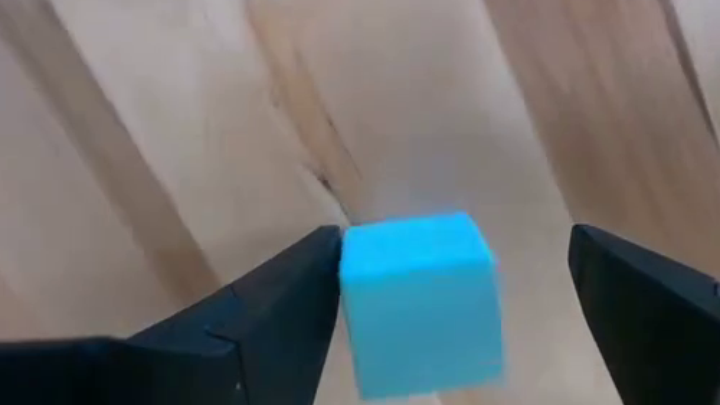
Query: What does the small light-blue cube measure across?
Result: 3.1 cm
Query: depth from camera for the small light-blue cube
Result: 9.0 cm
